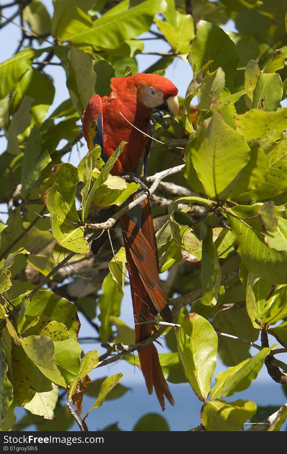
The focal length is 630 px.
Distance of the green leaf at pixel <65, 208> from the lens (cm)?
144.8 cm
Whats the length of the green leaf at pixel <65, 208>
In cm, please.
20.0 cm
